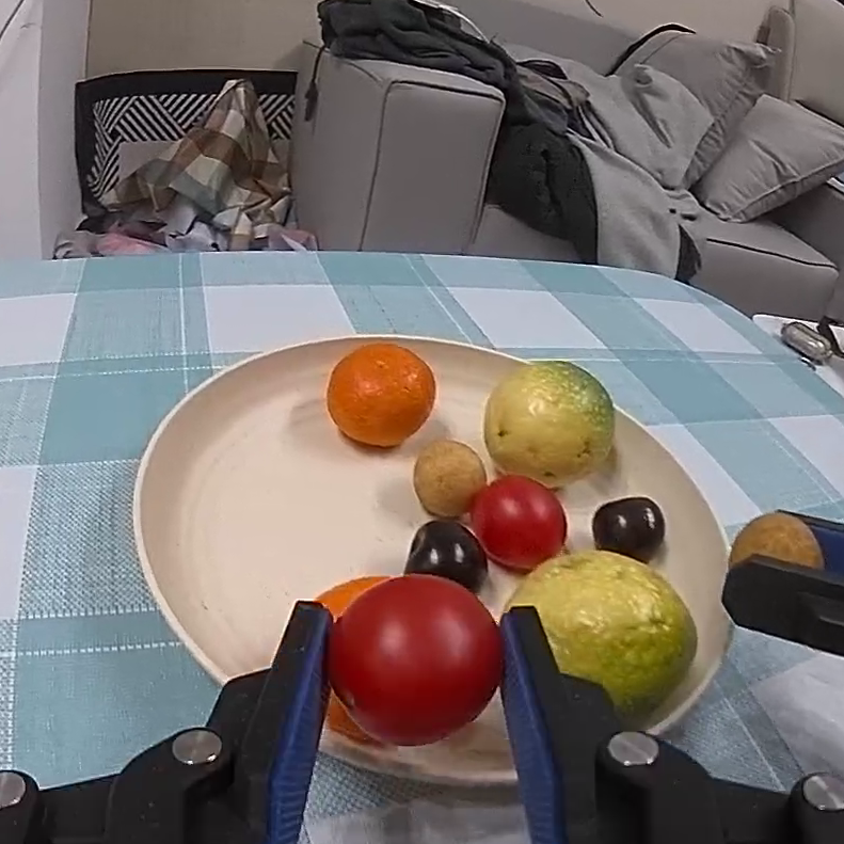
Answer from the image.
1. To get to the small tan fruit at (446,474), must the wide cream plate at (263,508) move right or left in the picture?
right
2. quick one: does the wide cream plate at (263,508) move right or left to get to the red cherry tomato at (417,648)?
right
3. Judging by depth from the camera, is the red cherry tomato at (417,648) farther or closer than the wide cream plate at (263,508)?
closer
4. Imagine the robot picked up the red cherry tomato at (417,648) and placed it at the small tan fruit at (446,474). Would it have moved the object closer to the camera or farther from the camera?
farther
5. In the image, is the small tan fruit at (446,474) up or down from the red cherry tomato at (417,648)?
up
